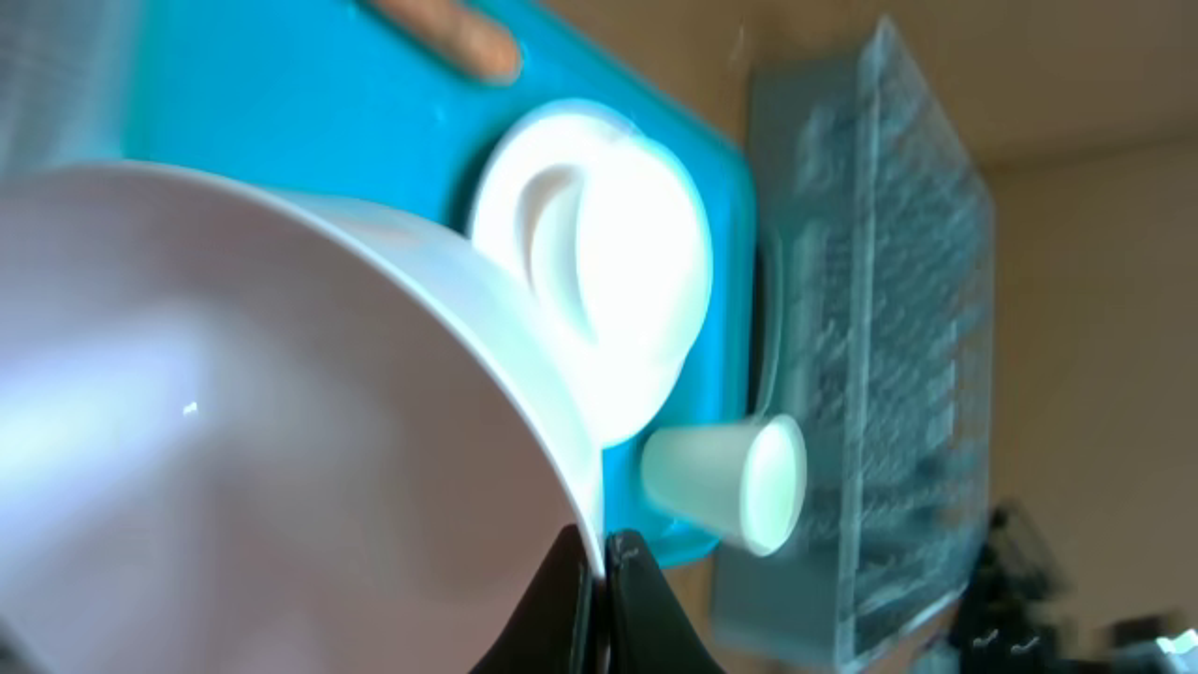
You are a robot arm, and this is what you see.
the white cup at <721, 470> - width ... 0.096 meters.
